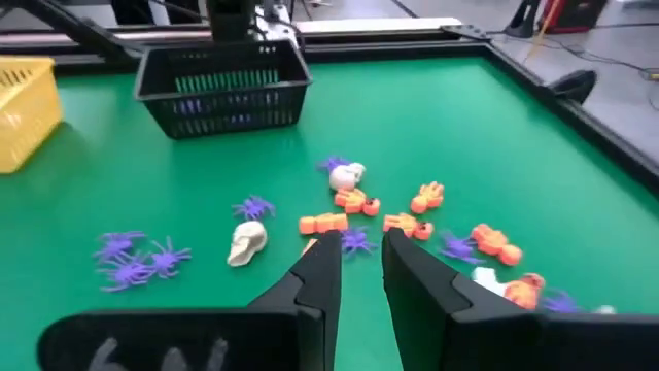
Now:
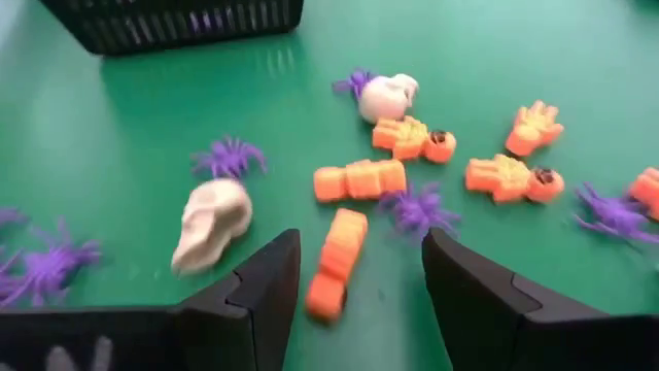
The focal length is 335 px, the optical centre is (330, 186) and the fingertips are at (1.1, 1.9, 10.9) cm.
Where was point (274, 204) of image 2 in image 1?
[277, 235]
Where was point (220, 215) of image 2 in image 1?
[252, 240]
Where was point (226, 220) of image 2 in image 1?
[254, 242]
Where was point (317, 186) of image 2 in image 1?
[301, 226]
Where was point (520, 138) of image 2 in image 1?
[416, 203]
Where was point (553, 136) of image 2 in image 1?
[436, 203]
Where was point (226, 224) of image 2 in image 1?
[254, 244]
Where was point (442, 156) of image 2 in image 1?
[371, 212]
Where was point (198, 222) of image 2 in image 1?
[241, 242]
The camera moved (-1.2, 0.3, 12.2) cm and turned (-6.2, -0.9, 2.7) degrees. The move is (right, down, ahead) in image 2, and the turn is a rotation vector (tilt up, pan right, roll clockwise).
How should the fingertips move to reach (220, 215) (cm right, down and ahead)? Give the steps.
Match in image 1: (252, 240)
Lens distortion: small
Corrected for the turn = (252, 240) rotated by (6.2, 0.9, -2.7) degrees = (260, 207)
Shift in x = 260 - 220 = 40 px
Pixels from centre = 260 - 330 = -70 px
Depth = (focal length * move right - pixels from centre * move ahead) / shift = (335 * (-1.2) - (-70) * 12.2) / 40 = (-402 - (-854)) / 40 = 452 / 40 = 11.3 cm
Right of the camera = (x - centre x) * depth / focal length = (220 - 330) * 11.3 / 335 = -3.7 cm
Down from the camera = (y - centre y) * depth / focal length = (215 - 186) * 11.3 / 335 = 1.0 cm
Offset = (right, down, depth) - fingertips = (-3.7, 1.0, 11.3) - (1.1, 1.9, 10.9) = (-4.8, -0.9, 0.4) cm
If I closed now, would that point be between the fingertips? maybe
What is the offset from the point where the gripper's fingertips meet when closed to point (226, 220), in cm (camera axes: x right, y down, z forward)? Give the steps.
Match in image 1: (254, 242)
Lens distortion: small
Corrected for the turn = (254, 242) rotated by (6.2, 0.9, -2.7) degrees = (262, 208)
Shift in x = 262 - 226 = 36 px
Pixels from centre = 262 - 330 = -68 px
Depth = (focal length * move right - pixels from centre * move ahead) / shift = (335 * (-1.2) - (-68) * 12.2) / 36 = (-402 - (-829.6)) / 36 = 427.6 / 36 = 11.9 cm
Right of the camera = (x - centre x) * depth / focal length = (226 - 330) * 11.9 / 335 = -3.7 cm
Down from the camera = (y - centre y) * depth / focal length = (220 - 186) * 11.9 / 335 = 1.2 cm
Offset = (right, down, depth) - fingertips = (-3.7, 1.2, 11.9) - (1.1, 1.9, 10.9) = (-4.8, -0.7, 1.0) cm
If I closed now, would that point be between the fingertips? maybe
